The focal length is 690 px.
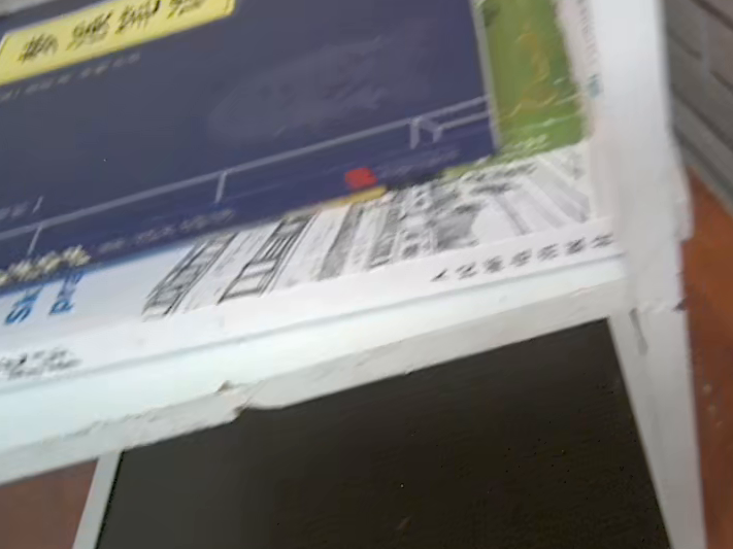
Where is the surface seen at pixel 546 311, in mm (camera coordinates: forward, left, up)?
(137, -37, -7)

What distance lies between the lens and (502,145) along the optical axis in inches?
6.01

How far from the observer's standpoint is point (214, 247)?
0.175 meters

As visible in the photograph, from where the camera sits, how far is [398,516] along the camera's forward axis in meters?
0.345

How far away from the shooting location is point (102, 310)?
17.8 centimetres

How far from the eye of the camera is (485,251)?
5.65 inches

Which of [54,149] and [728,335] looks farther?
[728,335]

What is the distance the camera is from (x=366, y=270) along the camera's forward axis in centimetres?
15.3

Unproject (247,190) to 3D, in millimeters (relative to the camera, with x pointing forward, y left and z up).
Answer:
(172, 25, 18)

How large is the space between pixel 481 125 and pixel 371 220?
0.105ft

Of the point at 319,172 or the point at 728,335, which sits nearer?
the point at 319,172

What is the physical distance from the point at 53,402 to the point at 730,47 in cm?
38.2

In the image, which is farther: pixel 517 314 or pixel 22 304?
pixel 22 304

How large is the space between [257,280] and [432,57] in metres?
0.067

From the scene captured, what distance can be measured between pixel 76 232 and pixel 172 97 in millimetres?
44

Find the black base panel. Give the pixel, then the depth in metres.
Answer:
(395,469), 0.361 metres

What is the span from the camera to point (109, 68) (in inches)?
9.46

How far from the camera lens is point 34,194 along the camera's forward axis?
0.680 ft
